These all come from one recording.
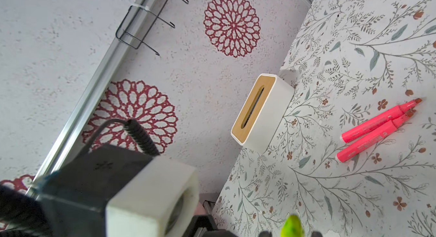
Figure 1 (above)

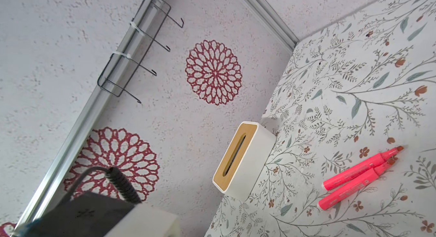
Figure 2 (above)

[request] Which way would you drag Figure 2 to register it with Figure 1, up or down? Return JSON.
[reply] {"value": "up"}
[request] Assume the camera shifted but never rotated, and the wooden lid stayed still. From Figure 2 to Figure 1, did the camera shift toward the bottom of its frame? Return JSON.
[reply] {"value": "yes"}
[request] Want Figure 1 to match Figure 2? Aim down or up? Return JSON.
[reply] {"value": "up"}
